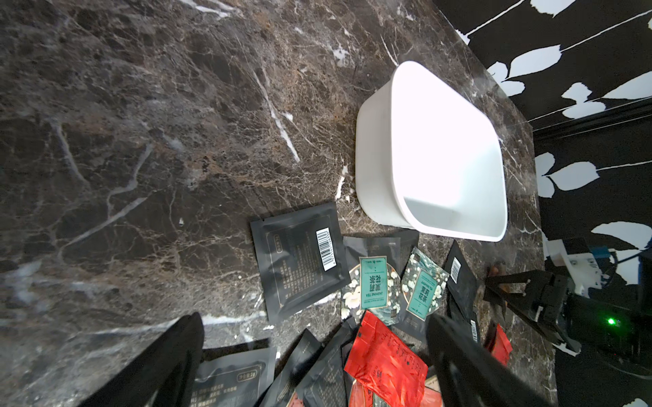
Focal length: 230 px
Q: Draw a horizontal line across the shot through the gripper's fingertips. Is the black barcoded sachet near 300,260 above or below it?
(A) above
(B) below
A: A
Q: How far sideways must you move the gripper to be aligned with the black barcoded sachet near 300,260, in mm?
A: Left 18 mm
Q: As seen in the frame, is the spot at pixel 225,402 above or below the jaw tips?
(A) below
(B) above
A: A
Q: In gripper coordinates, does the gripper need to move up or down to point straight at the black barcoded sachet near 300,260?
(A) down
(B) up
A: A
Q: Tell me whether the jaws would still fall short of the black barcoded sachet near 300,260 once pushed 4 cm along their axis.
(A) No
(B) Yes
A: B
